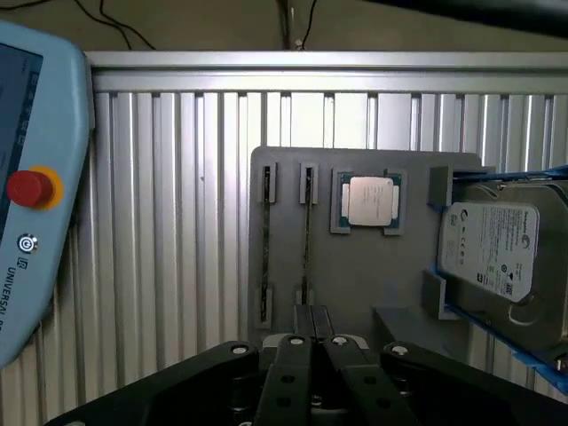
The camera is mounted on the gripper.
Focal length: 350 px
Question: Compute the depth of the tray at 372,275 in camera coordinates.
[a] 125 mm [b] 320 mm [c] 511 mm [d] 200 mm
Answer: b

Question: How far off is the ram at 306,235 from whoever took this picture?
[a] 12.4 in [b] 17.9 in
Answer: a

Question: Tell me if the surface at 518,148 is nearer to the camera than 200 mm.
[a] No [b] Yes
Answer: a

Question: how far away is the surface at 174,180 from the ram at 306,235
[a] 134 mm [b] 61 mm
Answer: a

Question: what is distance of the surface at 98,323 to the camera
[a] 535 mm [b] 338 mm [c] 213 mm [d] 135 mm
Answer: b

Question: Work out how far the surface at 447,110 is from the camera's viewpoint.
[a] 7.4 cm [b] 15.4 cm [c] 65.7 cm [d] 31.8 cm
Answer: d

